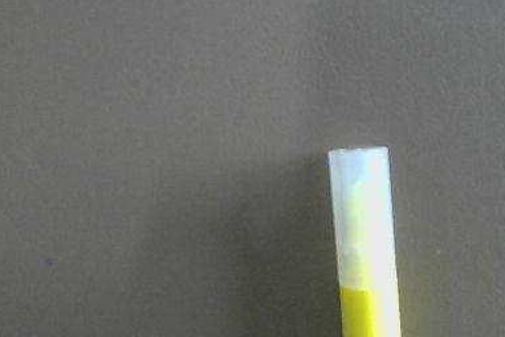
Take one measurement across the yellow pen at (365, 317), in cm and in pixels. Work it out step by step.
True span: about 1.4 cm
Edges: (343, 319), (398, 315)
Span in pixels = sqrt((398 - 343)^2 + (319 - 315)^2) = 55 px
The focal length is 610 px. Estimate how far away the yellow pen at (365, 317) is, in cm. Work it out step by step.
Distance from the camera = focal length * true span / span in pixels = 610 * 1.4 / 55 = 15.5 cm
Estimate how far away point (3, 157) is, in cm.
16.5
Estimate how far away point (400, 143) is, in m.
0.17
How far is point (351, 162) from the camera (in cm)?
15.6
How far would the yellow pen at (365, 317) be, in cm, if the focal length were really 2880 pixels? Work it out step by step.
Distance from the camera = focal length * true span / span in pixels = 2880 * 1.4 / 55 = 73.3 cm
